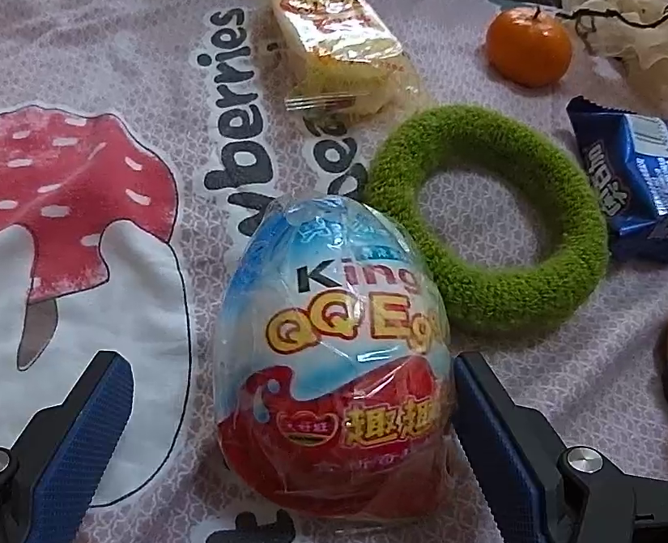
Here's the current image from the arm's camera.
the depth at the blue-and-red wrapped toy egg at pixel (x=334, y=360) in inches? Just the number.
3.5
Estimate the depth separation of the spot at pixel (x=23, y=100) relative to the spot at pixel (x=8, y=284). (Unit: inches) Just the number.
1.4
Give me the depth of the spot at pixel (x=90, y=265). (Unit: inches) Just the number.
5.3
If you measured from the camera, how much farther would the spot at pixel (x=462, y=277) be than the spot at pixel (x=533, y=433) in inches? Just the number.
1.7
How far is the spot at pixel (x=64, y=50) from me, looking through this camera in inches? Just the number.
7.2
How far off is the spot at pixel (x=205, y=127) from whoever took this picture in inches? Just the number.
6.5
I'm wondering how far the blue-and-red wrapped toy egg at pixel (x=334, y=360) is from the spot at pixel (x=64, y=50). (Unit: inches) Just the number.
7.4
